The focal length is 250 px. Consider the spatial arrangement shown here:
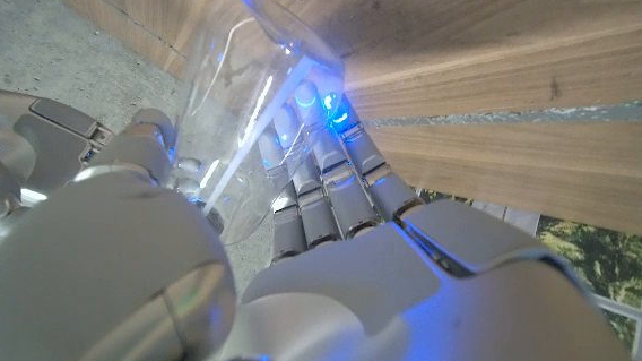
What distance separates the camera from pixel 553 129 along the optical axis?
230 mm

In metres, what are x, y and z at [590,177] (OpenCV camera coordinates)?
(0.278, -0.003, 0.267)

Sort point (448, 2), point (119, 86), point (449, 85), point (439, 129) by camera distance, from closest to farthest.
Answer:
point (448, 2) < point (449, 85) < point (439, 129) < point (119, 86)

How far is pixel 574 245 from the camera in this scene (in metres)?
0.368

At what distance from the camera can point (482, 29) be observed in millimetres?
177

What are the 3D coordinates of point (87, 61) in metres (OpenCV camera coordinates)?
(-0.559, -0.261, 0.594)

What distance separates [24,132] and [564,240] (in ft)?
2.137

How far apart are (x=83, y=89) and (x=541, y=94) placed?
85.3 cm

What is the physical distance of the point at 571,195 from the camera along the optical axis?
31.4 cm

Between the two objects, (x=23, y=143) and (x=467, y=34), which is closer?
(x=467, y=34)

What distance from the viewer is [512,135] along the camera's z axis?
262 millimetres

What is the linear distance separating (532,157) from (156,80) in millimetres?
814

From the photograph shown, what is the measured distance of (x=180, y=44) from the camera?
455 mm

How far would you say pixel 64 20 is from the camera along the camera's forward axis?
22.31 inches

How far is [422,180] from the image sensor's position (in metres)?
0.520

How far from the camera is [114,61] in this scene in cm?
62.1

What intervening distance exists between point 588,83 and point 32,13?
0.928 meters

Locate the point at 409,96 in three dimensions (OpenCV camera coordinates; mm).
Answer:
(98, -85, 282)

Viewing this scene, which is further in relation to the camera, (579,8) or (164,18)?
(164,18)

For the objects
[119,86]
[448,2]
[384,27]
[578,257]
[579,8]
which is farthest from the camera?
[119,86]

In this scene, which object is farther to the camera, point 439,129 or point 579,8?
point 439,129

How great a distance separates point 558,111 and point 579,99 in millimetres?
19

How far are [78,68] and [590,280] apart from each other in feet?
3.377
